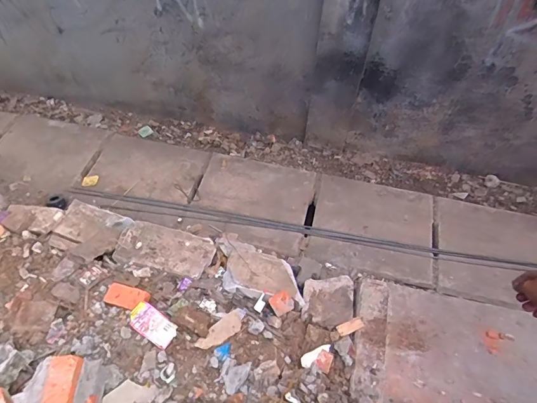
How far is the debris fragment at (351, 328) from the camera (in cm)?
145.5
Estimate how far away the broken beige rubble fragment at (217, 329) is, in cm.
142.0
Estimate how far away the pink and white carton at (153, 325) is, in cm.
139.6
